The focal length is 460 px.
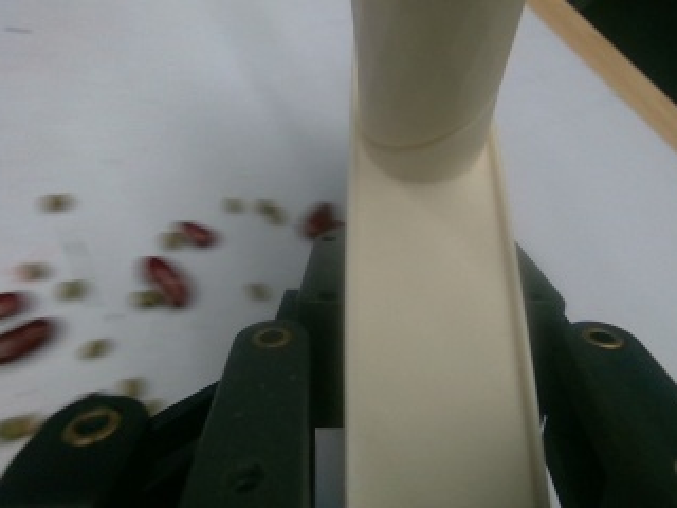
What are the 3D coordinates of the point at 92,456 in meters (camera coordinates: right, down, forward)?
(-0.029, 0.024, 0.057)

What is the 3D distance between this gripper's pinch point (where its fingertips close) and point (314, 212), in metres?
0.058

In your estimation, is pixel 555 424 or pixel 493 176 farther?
pixel 493 176

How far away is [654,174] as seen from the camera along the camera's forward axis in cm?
23.0

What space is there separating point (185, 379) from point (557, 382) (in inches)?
3.54

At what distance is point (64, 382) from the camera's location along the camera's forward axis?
0.113 metres

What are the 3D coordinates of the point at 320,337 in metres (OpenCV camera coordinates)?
(-0.003, 0.014, 0.080)

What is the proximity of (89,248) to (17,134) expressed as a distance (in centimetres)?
4.6

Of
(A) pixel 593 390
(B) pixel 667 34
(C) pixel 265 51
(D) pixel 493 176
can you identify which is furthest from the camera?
(B) pixel 667 34

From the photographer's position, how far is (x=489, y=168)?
0.300 ft

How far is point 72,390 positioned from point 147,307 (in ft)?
0.084

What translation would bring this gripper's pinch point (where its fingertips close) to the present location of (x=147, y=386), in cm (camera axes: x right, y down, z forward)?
(-6.5, 2.6, 0.6)

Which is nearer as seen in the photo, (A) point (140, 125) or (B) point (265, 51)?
(A) point (140, 125)

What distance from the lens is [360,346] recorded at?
0.244 ft

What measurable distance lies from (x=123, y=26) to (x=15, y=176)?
7.9 centimetres

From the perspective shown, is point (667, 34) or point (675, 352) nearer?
point (675, 352)

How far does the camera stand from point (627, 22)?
4.572 feet

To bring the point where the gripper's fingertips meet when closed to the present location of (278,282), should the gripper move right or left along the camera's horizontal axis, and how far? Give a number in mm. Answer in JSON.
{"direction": "left", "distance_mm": 36}

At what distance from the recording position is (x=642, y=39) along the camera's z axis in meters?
1.370

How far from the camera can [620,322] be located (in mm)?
170

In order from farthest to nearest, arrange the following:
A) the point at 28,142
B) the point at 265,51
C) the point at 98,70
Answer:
the point at 265,51 → the point at 98,70 → the point at 28,142

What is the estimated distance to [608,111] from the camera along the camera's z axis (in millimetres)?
249

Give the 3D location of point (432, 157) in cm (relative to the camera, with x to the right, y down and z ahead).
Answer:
(1.9, -1.9, 9.0)

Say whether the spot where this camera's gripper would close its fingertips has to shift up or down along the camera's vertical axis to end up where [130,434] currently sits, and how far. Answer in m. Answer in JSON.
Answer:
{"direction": "down", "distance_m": 0.017}

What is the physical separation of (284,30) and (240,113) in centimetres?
5.9

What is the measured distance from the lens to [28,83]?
0.156 m

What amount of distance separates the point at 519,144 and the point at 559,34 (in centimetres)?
12.7
